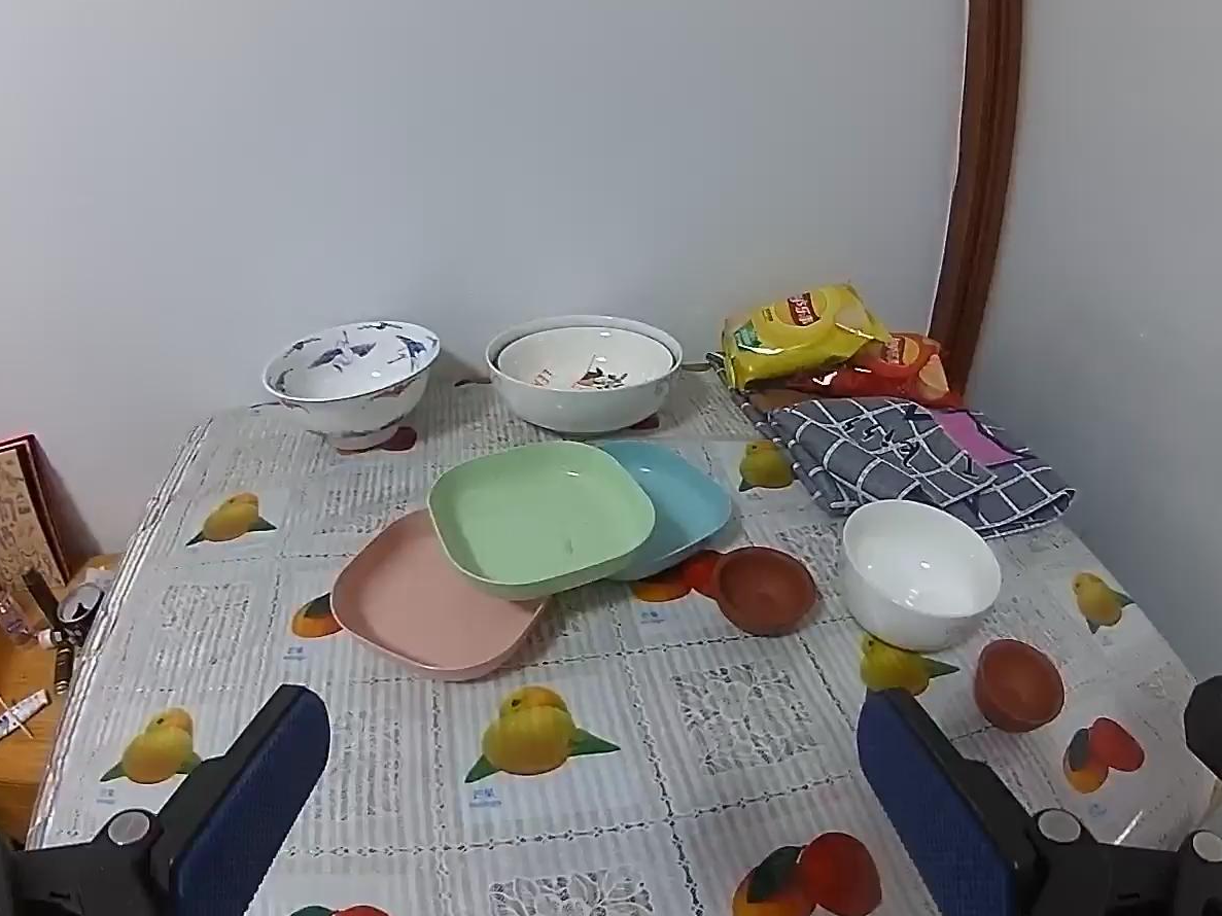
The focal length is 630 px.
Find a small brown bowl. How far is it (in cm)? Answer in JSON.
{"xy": [761, 588], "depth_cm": 43.3}
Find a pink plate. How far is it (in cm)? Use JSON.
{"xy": [400, 597], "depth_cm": 43.0}
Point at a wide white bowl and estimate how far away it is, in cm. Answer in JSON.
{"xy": [921, 578], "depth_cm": 43.1}
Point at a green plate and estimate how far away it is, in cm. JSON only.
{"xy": [544, 518], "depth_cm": 45.3}
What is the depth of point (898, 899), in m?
0.26
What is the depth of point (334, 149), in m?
0.54
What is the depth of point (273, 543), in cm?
47.7
